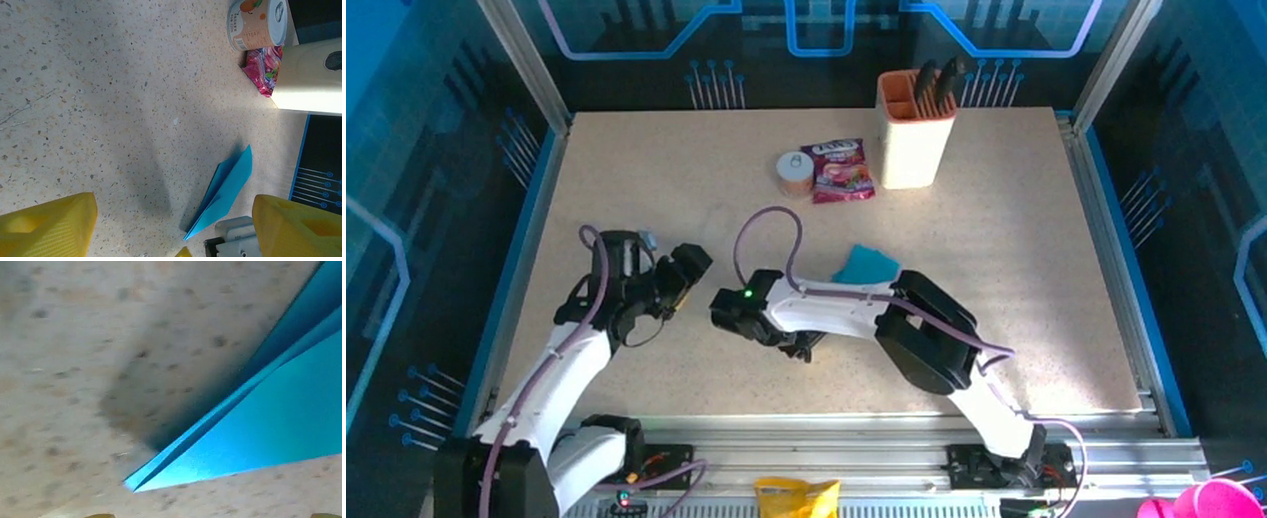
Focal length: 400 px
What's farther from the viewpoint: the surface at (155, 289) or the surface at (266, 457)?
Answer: the surface at (266, 457)
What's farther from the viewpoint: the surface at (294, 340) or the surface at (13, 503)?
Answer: the surface at (294, 340)
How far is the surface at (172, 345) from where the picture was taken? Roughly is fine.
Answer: 4 in
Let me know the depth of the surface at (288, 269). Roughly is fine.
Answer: 4 in
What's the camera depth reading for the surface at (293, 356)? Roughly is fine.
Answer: 4 in
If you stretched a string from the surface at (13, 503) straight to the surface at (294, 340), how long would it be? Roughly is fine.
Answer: 4 in
